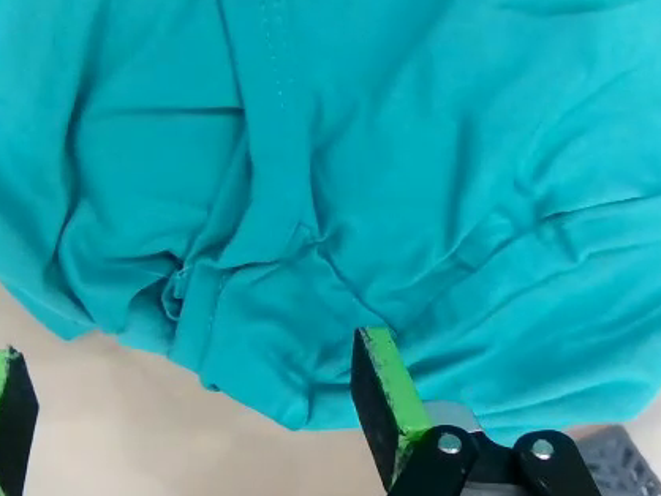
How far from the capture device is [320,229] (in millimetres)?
142

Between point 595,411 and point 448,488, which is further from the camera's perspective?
point 595,411

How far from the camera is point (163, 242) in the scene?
13.8 cm

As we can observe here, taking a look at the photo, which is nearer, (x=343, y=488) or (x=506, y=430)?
(x=506, y=430)

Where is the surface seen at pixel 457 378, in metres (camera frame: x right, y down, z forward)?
(0.037, 0.039, 0.164)

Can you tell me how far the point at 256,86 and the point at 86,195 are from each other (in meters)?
0.049

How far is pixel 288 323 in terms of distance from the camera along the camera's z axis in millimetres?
155

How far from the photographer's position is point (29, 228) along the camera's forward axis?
0.406ft

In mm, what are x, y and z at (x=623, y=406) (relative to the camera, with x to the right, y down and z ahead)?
(96, 53, 168)

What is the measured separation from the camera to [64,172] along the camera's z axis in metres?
0.123

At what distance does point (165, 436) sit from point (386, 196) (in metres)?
0.139

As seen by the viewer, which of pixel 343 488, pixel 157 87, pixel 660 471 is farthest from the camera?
pixel 660 471

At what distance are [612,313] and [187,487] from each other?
18.8cm

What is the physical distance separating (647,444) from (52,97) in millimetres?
358

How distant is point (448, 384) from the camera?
0.540ft

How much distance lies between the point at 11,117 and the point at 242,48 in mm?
54

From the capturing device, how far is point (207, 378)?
0.504 ft

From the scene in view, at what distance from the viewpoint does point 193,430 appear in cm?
21.3

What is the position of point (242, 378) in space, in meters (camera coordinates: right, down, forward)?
(-0.024, 0.036, 0.156)

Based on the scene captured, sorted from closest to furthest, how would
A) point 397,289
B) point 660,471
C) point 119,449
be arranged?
point 397,289, point 119,449, point 660,471

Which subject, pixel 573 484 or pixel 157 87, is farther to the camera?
pixel 157 87

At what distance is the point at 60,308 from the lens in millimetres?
137

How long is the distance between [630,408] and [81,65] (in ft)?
0.616
